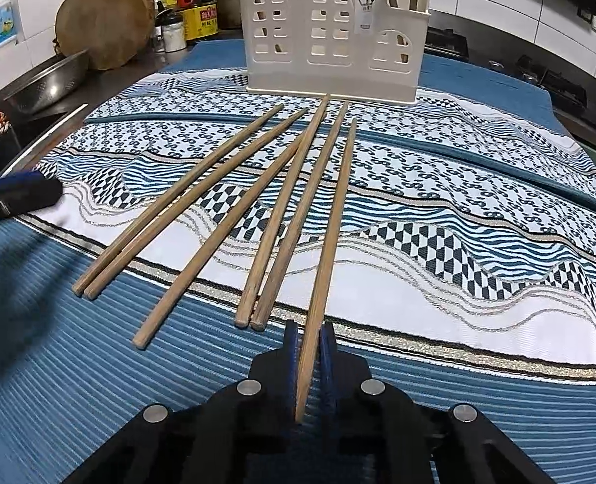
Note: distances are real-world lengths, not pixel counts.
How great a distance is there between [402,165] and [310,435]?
0.19 m

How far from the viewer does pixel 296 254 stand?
159mm

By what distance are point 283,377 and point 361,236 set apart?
10.2 centimetres

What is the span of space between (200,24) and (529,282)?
0.91m

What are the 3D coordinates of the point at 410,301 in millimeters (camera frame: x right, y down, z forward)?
(55, 29, 139)

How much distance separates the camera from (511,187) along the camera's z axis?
0.20 meters

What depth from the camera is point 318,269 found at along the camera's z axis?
152 mm

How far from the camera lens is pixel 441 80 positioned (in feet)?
1.16

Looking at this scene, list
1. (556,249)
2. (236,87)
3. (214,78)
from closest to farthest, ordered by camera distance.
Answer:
(556,249) → (236,87) → (214,78)

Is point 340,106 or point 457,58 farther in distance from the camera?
point 457,58

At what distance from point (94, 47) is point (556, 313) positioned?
104.2 centimetres

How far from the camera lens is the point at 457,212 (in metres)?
0.18

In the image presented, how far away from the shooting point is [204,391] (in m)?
0.11

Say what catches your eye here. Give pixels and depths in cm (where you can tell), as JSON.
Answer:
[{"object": "white cut-out utensil holder", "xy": [331, 34], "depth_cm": 24.3}, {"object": "round wooden chopping block", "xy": [106, 24]}, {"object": "steel colander", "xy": [47, 83]}]

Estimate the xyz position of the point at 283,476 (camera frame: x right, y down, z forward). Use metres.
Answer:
(-0.006, 0.089, 0.089)

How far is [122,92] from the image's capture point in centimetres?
36.7

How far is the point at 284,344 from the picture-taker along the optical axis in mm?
105

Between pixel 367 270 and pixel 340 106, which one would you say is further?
pixel 340 106
